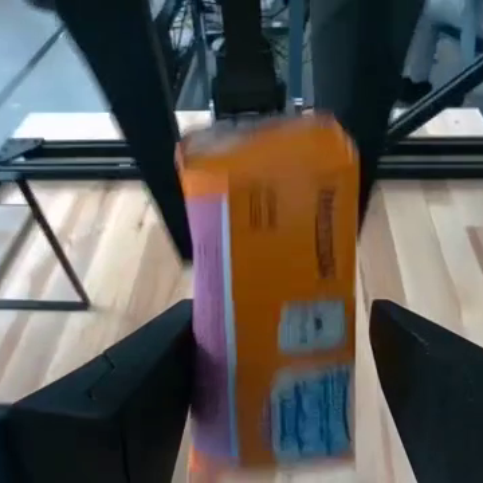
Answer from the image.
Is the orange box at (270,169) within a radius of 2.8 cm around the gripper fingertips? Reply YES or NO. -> NO
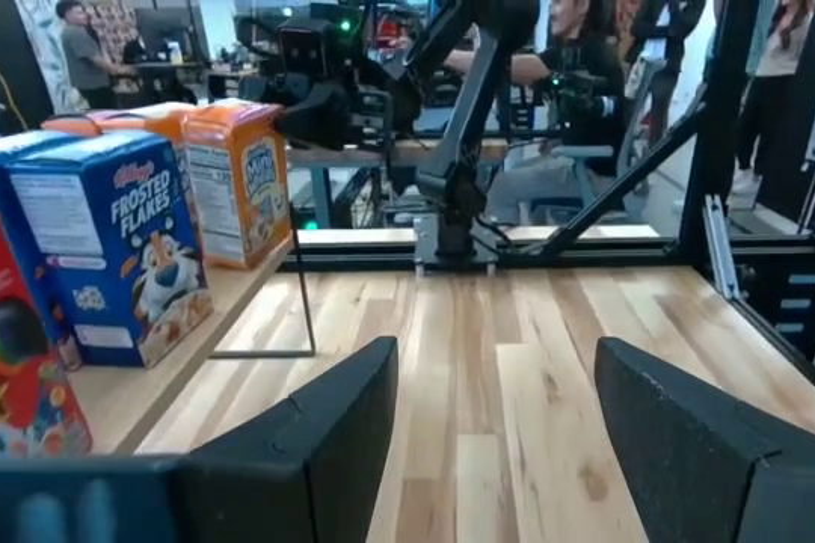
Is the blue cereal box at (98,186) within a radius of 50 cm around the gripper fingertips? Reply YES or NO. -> YES
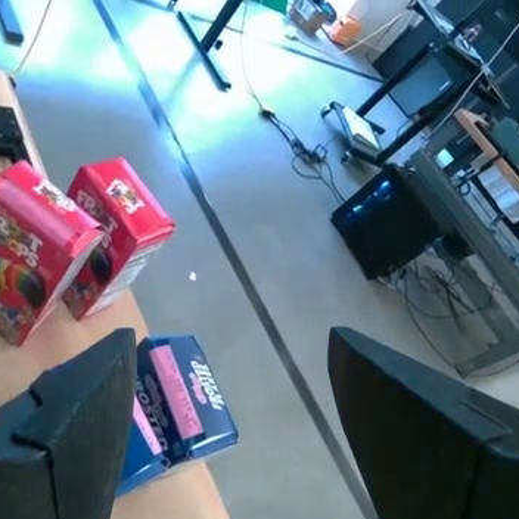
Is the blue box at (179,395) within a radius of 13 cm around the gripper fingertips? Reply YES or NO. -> NO
